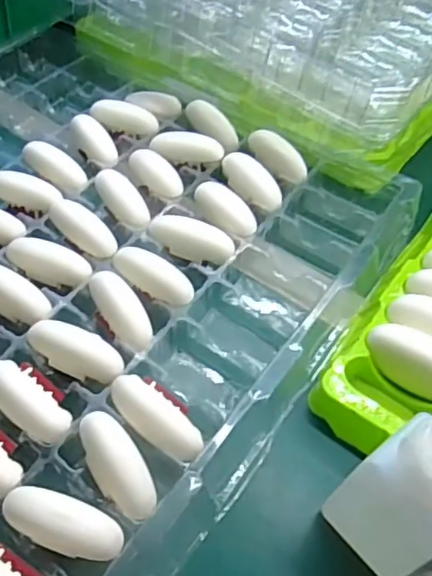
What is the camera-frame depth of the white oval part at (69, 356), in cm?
38.1
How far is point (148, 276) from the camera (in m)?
0.414
